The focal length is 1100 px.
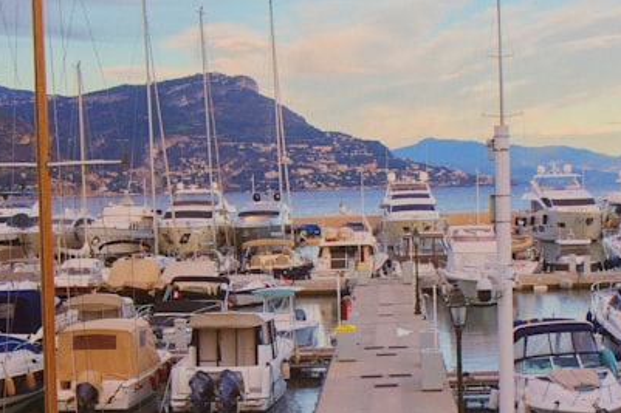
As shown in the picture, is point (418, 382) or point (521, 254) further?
point (521, 254)

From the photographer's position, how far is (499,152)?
9.64 m

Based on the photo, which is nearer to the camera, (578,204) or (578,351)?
(578,351)

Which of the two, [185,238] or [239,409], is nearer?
[239,409]

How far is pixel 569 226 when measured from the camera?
66.2 metres

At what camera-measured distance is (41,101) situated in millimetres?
14293

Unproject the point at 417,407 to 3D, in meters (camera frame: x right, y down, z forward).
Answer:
(2.40, 4.52, 24.25)

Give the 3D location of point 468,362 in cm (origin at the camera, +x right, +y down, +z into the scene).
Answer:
(535, 529, 3657)

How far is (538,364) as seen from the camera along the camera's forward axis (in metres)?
27.1

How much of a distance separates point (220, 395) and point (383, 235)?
138ft

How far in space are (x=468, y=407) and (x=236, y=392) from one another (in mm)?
6649

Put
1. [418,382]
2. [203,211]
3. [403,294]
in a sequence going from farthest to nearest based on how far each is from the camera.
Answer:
1. [203,211]
2. [403,294]
3. [418,382]

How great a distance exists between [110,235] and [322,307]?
19223 millimetres

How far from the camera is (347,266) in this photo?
5707cm

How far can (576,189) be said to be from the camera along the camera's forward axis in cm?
7194

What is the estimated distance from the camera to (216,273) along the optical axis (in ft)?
158

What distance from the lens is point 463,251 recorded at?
51.5m

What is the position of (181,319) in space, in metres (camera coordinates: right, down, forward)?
(-4.64, 4.11, 39.73)

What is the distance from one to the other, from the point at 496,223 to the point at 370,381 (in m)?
18.7

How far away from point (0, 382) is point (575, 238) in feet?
135

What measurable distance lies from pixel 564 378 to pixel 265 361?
9152 millimetres

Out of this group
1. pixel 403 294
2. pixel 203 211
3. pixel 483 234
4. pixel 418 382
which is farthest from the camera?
pixel 203 211

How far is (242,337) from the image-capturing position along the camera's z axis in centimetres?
3192
